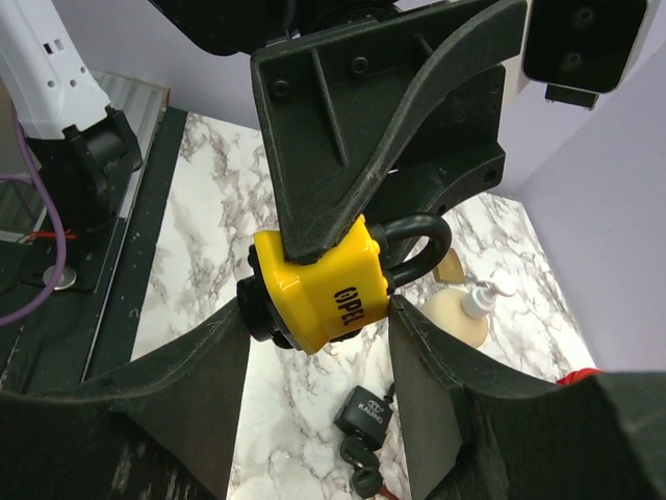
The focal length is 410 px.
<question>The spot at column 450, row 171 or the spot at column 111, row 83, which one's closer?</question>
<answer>spot at column 450, row 171</answer>
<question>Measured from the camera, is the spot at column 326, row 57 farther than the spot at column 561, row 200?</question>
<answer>no</answer>
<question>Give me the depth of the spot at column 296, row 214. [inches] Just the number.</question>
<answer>4.8</answer>
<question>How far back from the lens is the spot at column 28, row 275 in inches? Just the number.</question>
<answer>16.4</answer>
